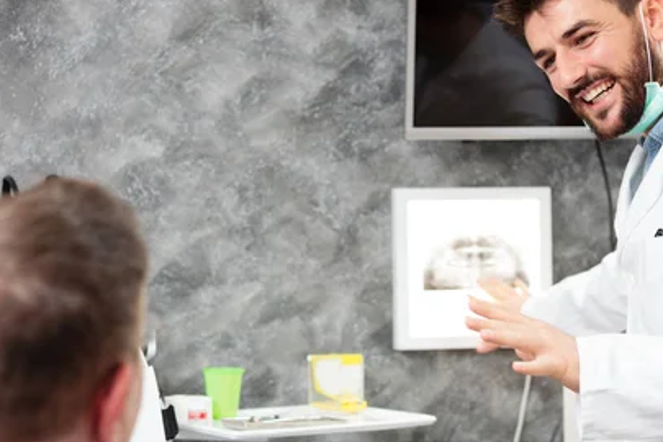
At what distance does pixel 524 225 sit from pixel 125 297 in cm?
210

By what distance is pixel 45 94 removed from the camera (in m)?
2.63

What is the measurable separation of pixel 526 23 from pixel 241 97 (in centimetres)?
85

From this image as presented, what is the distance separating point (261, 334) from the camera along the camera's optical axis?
2711 mm

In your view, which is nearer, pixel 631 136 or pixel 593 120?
pixel 593 120

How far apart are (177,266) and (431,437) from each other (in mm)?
767

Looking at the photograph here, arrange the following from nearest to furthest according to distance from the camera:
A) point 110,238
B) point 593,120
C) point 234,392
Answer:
point 110,238, point 593,120, point 234,392

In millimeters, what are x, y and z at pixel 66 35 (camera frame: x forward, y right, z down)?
(2635, -617, -433)

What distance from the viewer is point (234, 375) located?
2556 millimetres

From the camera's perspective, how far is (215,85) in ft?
8.86

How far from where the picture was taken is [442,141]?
2.80 m

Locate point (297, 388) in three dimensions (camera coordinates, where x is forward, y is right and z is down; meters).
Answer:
(2.73, -0.08, 0.41)

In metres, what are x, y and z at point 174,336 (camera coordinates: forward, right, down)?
(2.68, -0.38, 0.28)

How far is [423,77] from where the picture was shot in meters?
2.70

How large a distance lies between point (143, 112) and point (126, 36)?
0.18m

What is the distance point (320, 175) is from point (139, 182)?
1.42ft

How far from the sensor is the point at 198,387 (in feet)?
8.79

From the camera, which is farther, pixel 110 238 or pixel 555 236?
pixel 555 236

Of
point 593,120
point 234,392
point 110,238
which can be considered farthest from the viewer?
point 234,392

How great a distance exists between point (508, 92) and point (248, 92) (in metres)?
0.64

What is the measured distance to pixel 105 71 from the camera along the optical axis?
265cm

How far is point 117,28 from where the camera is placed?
8.72 ft
